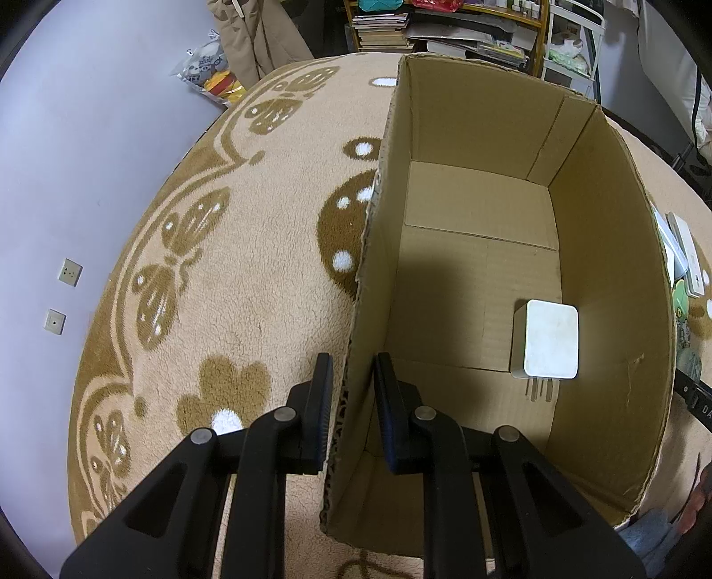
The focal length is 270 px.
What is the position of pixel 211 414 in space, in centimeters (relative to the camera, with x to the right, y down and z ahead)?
(-11.6, 10.2, 18.8)

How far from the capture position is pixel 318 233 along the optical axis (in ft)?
0.72

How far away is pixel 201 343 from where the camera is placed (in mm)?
211

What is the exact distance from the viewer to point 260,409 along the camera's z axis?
0.601 ft

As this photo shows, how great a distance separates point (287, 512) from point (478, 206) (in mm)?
285

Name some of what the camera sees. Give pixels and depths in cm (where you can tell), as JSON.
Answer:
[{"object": "open cardboard box", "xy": [592, 249]}, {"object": "toy bag", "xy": [208, 71]}, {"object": "white plug adapter", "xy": [549, 340], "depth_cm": 14.2}]

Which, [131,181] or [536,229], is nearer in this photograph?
[536,229]

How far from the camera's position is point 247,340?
0.667 ft

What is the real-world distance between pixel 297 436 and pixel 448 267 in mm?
158

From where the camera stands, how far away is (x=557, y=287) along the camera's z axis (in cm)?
17.1

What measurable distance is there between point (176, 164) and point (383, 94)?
102.8cm

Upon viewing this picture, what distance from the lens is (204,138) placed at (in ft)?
1.13

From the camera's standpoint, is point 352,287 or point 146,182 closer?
point 352,287

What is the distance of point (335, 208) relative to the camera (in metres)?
0.23

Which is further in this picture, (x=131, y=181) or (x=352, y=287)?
(x=131, y=181)

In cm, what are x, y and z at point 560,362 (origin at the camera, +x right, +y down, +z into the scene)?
(13.5, 4.7, 13.6)

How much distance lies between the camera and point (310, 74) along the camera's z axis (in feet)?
1.14

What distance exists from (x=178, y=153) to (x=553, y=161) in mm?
1225
